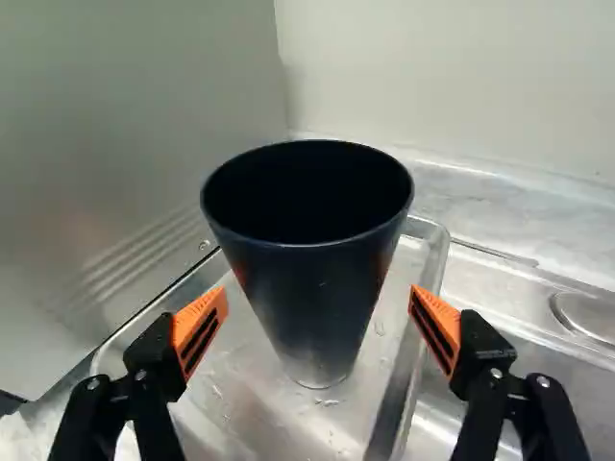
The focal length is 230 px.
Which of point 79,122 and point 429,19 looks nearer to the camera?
point 79,122

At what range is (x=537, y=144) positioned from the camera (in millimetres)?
246

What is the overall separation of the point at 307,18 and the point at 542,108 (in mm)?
285

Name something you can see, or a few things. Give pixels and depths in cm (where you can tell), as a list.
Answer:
- dark cup (308,279)
- metal tray (438,264): 24.6 cm

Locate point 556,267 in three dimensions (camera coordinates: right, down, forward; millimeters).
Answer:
(292, 34, 271)

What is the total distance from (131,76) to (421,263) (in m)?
0.314

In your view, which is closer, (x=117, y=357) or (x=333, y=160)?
(x=333, y=160)

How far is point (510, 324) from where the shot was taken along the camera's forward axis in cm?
22.3

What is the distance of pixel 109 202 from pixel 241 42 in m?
0.183

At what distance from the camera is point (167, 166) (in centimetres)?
19.1

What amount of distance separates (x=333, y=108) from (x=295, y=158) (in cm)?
24.7

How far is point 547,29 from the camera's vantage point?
193 mm

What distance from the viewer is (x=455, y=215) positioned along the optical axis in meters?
0.305

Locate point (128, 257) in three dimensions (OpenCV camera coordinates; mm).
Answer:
(-153, 15, 186)

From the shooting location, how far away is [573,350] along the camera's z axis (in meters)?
0.200

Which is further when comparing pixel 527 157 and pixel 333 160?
pixel 527 157

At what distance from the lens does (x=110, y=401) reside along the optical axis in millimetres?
98

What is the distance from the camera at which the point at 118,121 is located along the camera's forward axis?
6.03 inches
